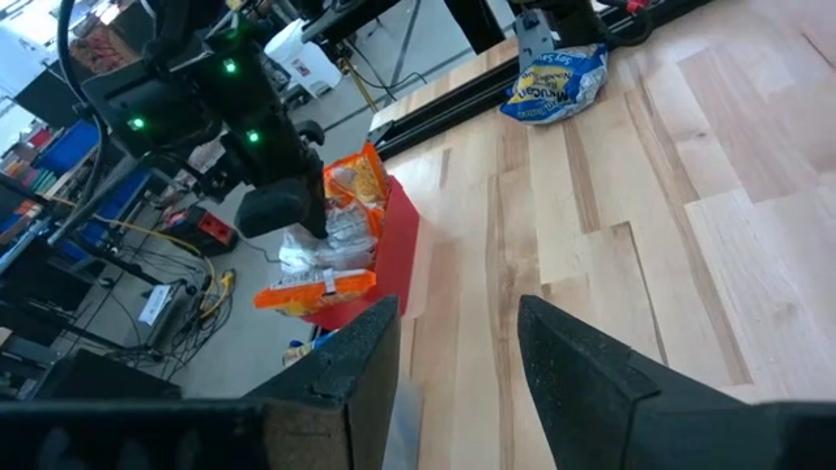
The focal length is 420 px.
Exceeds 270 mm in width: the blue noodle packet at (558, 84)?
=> no
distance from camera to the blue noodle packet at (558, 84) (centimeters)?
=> Somewhere near 51.5 cm.
